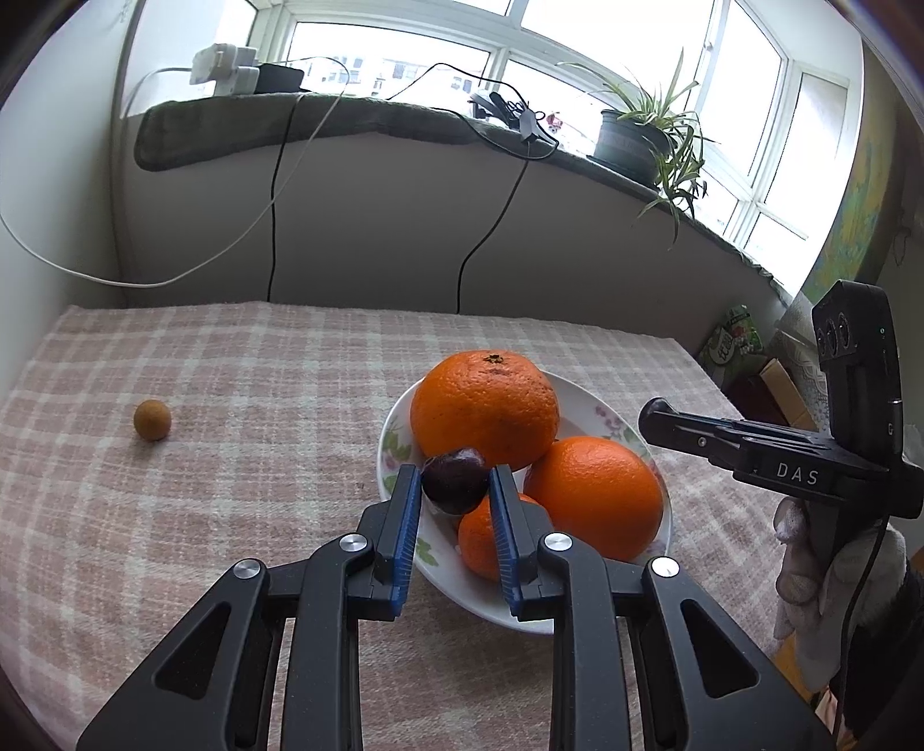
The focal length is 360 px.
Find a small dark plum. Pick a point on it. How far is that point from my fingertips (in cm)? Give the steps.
Where the fingertips would meet: at (454, 476), depth ≈ 13.1 cm
Small dark plum: at (454, 482), depth ≈ 11.2 cm
Ahead = object depth - fingertip depth = 11.2 - 13.1 = -1.9 cm
Right of the fingertips ≈ 0.0 cm
Down from the fingertips ≈ -0.3 cm
Straight-line distance = √(ahead² + right² + down²) = √((-1.9)² + 0.0² + (-0.3)²) = 1.9 cm
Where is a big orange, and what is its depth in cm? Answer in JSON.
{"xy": [485, 408], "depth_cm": 15.0}
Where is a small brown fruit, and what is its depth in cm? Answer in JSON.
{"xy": [153, 419], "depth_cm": 15.2}
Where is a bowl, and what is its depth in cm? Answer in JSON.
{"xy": [601, 412], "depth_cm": 24.0}
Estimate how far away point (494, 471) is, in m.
0.114
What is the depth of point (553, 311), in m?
0.531
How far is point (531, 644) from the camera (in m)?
0.135
